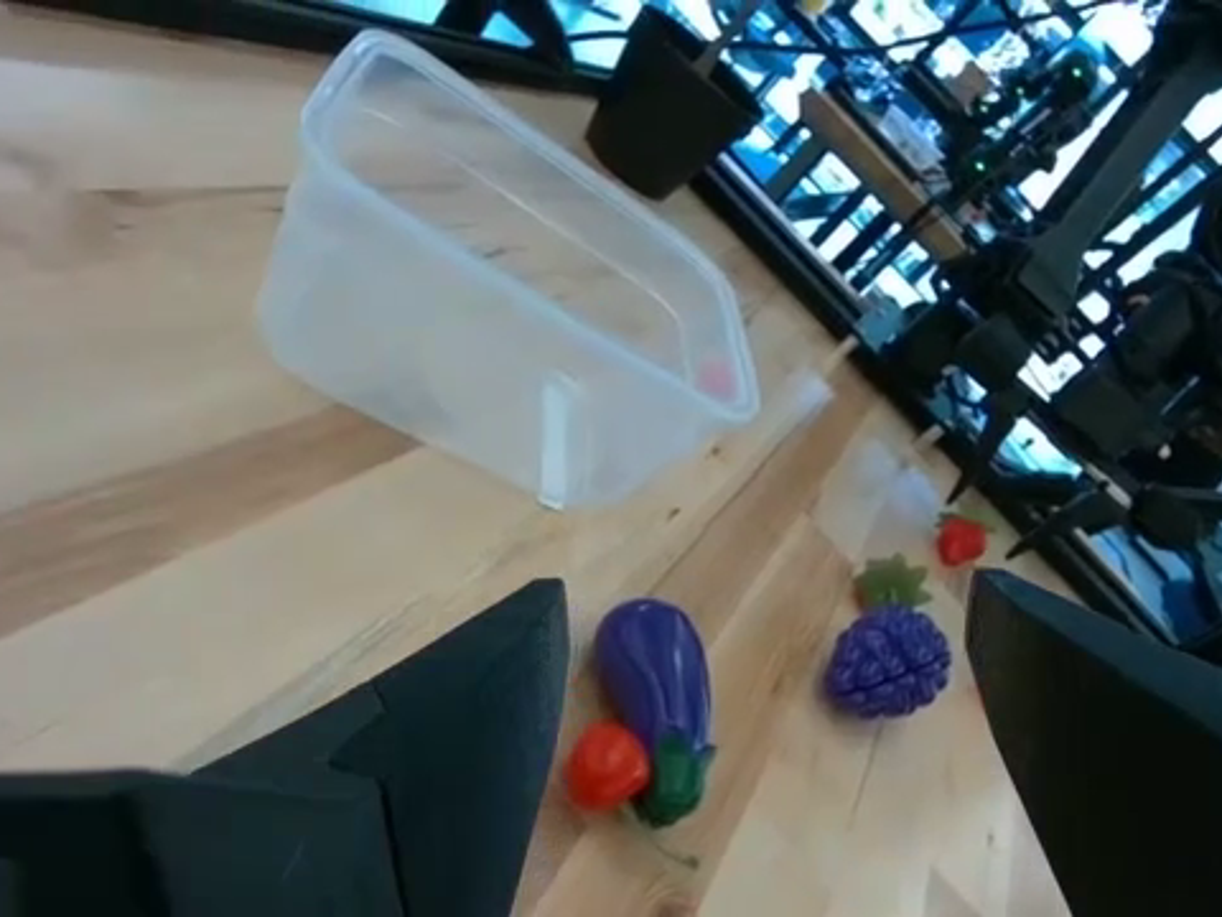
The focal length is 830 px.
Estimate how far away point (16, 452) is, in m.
0.204
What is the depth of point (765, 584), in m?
0.401
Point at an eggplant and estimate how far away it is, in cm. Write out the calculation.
Position in the image: (647, 645)
Edge pixels: (634, 599), (691, 811)
Size in pixels = √((691 − 634)² + (811 − 599)²) = 220 px
True size ≈ 7.1 cm
Distance from the camera = focal length × true size / size in pixels = 830 × 7.1 / 220 = 26.8 cm
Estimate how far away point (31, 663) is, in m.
0.178
